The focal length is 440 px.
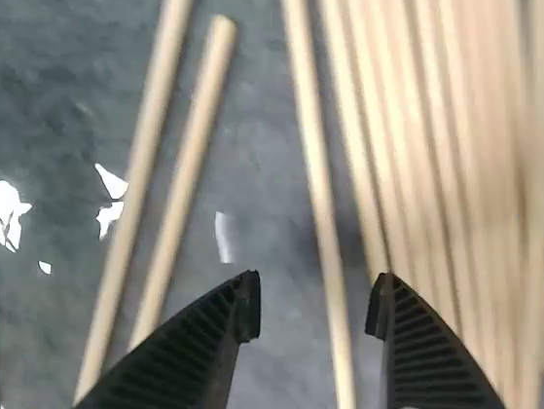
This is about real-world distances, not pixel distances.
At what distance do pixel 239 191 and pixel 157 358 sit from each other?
0.211 ft

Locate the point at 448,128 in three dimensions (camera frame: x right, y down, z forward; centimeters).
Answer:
(5.5, -2.4, 13.6)

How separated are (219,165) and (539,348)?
0.124 m

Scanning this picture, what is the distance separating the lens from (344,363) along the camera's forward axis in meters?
0.150

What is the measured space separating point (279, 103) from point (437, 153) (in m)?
0.052

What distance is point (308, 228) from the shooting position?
0.476 feet

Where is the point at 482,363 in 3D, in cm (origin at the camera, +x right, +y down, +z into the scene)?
(7.2, 5.5, 14.6)

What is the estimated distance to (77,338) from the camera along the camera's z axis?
15.5 centimetres

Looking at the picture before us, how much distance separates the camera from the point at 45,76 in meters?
0.141

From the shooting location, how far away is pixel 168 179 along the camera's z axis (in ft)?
0.475

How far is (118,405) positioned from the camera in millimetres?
81

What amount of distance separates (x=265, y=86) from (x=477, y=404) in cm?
10.3

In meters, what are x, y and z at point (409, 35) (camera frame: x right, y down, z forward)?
(0.042, -0.051, 0.133)

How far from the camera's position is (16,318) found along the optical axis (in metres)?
0.155

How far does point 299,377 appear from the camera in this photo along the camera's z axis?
15.4 cm

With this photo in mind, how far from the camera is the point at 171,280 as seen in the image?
0.150 meters

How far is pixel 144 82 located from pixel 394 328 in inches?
4.07

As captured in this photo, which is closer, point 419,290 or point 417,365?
point 417,365

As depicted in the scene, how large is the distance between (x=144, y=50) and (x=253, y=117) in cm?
3.9

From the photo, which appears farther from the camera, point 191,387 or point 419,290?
point 419,290
